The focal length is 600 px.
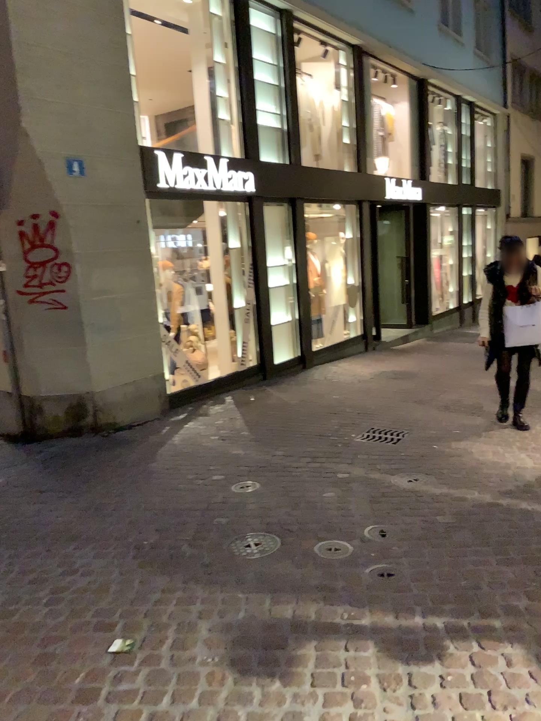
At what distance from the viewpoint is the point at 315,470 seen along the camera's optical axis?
14.6 ft

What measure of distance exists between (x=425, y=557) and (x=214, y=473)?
1.91 metres

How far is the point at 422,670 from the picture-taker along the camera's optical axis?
2.14 metres

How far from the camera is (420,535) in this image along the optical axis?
127 inches

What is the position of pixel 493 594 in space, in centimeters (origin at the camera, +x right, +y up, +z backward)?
(97, -105, -259)

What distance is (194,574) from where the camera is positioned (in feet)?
9.67

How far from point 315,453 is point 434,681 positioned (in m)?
2.81

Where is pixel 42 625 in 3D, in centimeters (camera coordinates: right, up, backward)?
(-97, -117, -257)

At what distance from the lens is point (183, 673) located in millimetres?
2209

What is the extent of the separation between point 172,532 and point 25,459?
2.08 meters

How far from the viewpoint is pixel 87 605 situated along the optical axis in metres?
2.71

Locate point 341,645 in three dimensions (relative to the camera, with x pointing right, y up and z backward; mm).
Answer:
(277, -1133, -2324)

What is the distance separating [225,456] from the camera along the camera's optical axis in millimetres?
4883

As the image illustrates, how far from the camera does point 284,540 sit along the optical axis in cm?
328

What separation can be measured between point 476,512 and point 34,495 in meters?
2.89

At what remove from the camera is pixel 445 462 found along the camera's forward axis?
441 centimetres

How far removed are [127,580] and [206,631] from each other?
63 centimetres
